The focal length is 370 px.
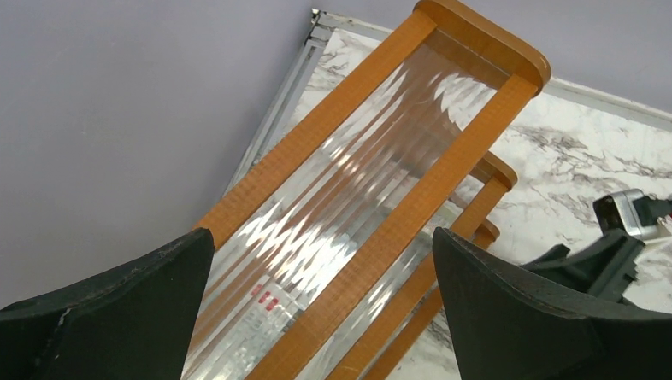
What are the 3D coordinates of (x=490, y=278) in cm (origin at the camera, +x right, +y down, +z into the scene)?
(3.9, 2.3, 9.4)

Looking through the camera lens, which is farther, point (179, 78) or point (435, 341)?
point (435, 341)

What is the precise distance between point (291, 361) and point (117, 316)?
0.434 feet

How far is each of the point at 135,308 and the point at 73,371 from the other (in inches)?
0.85

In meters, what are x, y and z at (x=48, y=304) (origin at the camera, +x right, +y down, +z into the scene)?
(-0.057, 0.023, 0.074)

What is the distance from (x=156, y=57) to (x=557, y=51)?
0.542 metres

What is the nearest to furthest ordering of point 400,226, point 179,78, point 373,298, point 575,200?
point 400,226, point 373,298, point 179,78, point 575,200

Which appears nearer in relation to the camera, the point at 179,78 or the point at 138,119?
the point at 138,119

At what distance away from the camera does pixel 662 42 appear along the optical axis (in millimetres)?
468

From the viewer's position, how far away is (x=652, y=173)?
0.527m

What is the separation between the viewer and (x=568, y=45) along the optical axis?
20.67 inches

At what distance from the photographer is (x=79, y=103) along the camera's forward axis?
294mm

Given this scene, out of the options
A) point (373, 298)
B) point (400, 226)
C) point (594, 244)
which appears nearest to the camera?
point (400, 226)

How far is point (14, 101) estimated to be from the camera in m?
0.248

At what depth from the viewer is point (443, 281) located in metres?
0.134

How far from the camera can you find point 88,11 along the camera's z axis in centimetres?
27.4

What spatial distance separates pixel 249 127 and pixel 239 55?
0.123m

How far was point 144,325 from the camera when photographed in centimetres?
9.5

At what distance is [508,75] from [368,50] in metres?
0.400

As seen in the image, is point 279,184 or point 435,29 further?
point 435,29

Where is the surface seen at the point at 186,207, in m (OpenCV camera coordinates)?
(-0.198, 0.023, 0.493)

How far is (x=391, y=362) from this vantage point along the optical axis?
44.7 centimetres

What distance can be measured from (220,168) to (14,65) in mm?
307
